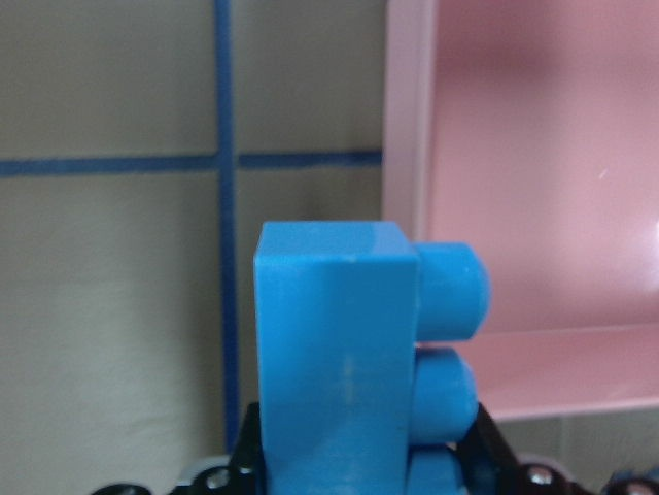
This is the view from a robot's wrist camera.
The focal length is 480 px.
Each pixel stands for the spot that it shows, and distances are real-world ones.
(1) I want to know how far the spot at pixel (454, 88) is from the spot at pixel (315, 319).
Solution: Approx. 0.245 m
(2) Give me the depth of the spot at pixel (145, 28).
Solution: Approx. 0.278 m
(3) whats closer to the camera the spot at pixel (315, 319) or the spot at pixel (454, 88)
Solution: The spot at pixel (315, 319)
